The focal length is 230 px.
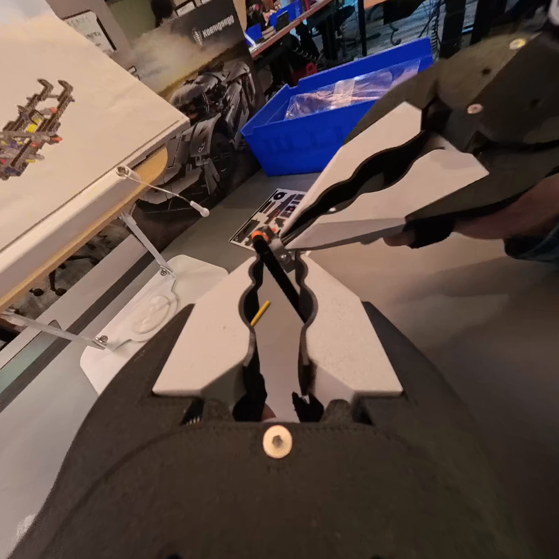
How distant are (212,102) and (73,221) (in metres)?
0.348

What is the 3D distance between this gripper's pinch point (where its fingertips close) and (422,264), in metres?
0.188

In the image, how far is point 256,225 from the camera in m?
0.416

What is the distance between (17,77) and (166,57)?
0.667ft

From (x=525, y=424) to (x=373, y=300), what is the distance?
0.135m

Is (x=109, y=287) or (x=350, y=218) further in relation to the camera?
(x=109, y=287)

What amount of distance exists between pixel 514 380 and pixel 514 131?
0.558 feet

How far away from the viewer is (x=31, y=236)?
19.9 centimetres

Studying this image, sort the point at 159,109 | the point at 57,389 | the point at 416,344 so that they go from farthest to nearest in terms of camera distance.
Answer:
the point at 57,389, the point at 159,109, the point at 416,344

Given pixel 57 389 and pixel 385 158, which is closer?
pixel 385 158

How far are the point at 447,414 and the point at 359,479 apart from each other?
3.0 cm

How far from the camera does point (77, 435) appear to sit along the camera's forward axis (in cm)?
5.4

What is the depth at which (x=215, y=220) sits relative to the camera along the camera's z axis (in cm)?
48.0

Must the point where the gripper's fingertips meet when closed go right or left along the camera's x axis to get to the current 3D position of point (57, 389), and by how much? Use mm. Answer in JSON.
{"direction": "left", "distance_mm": 324}

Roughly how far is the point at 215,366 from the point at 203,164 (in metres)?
0.485

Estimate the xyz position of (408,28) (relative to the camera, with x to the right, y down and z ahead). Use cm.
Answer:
(161.7, -314.5, 294.4)

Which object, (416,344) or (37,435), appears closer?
(416,344)

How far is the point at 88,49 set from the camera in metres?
0.275

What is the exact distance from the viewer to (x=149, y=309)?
1.181 feet

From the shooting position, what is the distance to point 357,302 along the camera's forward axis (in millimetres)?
94

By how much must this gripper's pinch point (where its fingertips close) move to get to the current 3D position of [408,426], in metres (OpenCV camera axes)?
(0.030, 0.050, -0.096)

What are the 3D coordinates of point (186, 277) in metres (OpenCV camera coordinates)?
(-0.155, -0.004, 0.389)

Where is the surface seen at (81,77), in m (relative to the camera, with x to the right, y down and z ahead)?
(-0.223, -0.227, 0.264)

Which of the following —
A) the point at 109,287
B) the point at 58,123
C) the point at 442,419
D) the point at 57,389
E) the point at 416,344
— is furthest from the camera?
the point at 109,287

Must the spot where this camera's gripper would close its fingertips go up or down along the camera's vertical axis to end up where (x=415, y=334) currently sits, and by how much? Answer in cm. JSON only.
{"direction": "down", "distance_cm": 6.6}

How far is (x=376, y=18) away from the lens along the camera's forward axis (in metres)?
3.599

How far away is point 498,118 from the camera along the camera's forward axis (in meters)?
0.110
